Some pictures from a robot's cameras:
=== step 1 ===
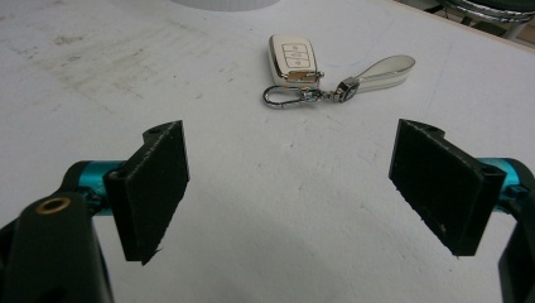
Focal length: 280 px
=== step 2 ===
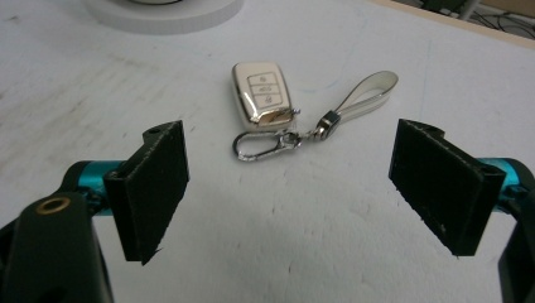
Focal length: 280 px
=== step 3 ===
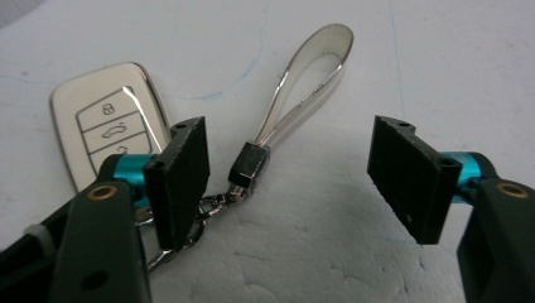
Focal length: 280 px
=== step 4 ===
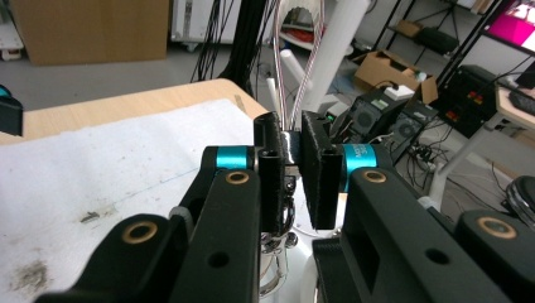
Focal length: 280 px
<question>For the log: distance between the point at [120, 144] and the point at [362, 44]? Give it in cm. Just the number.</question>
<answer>302.2</answer>
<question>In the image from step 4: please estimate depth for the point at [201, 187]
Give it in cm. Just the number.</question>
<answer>8.3</answer>
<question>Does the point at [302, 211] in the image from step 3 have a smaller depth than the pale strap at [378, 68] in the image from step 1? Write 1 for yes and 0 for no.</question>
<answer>1</answer>
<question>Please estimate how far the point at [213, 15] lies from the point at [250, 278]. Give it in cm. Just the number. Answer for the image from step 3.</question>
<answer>13.4</answer>
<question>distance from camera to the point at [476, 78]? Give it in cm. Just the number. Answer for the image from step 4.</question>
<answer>214.2</answer>
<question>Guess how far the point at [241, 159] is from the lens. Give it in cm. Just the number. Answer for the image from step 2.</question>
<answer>17.7</answer>
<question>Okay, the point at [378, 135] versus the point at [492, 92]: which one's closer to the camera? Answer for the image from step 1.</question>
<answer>point at [378, 135]</answer>
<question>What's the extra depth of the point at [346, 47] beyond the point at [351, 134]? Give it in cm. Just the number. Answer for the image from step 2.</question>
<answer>6.9</answer>
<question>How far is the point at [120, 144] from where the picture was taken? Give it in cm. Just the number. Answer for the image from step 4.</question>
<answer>36.8</answer>
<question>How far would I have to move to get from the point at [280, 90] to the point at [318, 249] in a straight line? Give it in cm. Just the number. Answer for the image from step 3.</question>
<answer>6.5</answer>
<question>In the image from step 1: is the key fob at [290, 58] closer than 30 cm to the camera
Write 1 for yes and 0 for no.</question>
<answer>1</answer>
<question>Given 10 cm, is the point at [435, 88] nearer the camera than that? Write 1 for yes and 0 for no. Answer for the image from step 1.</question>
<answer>0</answer>
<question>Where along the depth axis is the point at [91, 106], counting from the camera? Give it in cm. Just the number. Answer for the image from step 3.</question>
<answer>10.3</answer>
